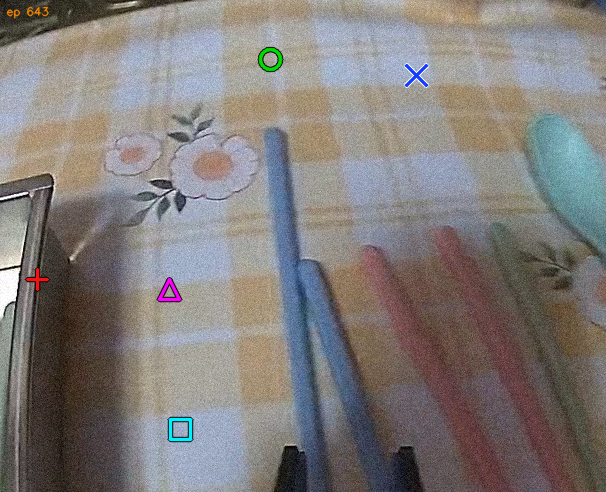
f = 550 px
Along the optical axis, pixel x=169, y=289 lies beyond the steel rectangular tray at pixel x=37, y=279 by 4.4 cm.
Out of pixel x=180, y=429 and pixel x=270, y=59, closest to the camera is pixel x=180, y=429.
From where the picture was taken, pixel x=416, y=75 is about 26.8 cm away.
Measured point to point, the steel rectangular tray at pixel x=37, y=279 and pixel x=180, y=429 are 6.6 cm apart.
